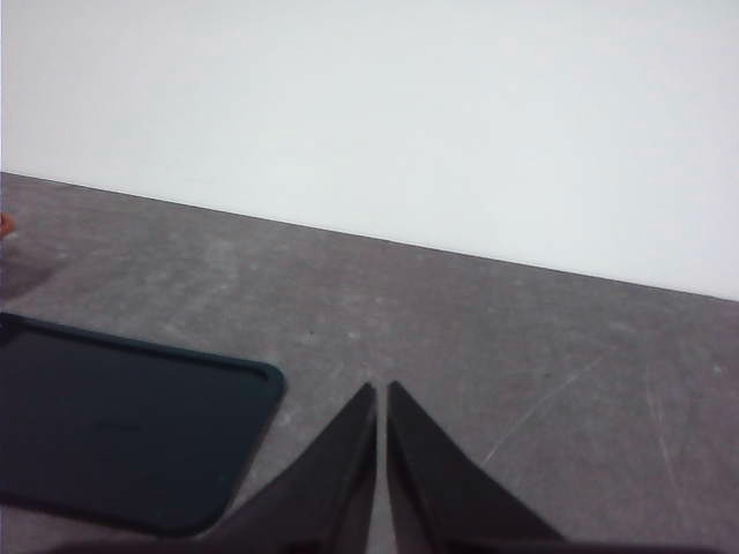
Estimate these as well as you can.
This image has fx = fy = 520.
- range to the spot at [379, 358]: 47.5 cm
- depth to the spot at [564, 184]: 69.2 cm
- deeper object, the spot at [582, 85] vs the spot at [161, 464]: the spot at [582, 85]
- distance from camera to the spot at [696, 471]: 39.7 cm
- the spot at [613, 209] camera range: 69.9 cm
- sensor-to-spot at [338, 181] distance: 72.4 cm
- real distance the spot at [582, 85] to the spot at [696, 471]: 45.6 cm
